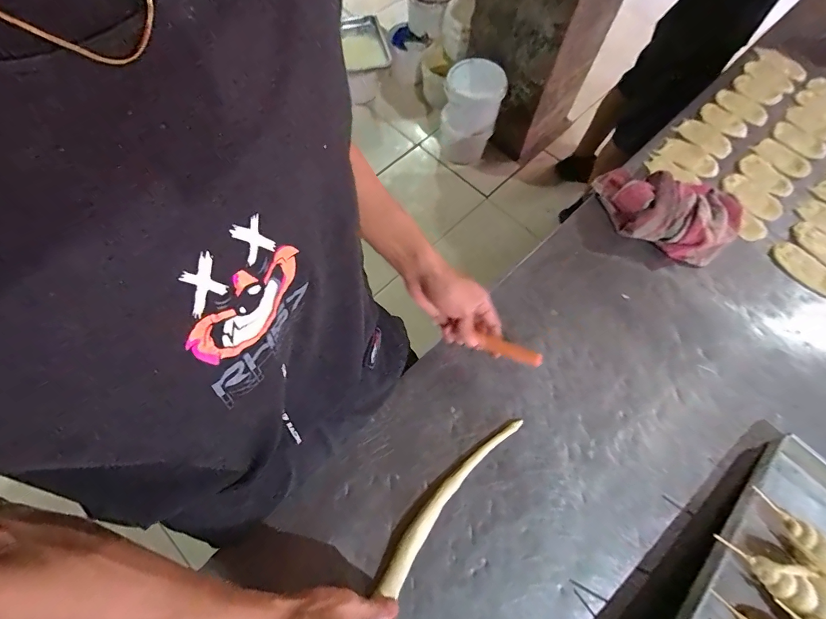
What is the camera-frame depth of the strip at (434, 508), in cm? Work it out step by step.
Edges: (510, 421), (383, 597)
Physical size across the view ≈ 25.6 cm
Size in the image = √((510 - 383)² + (597 - 421)²) = 217 px
Focal length ≈ 410 px
Distance from the camera = focal length × physical size / size in the image = 410 × 25.6 / 217 = 48.4 cm
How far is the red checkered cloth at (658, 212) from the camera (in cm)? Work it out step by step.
Edges: (592, 185), (738, 235)
Physical size across the view ≈ 24.0 cm
Size in the image = √((738 - 592)² + (235 - 185)²) = 154 px
Distance from the camera = focal length × physical size / size in the image = 410 × 24.0 / 154 = 63.9 cm
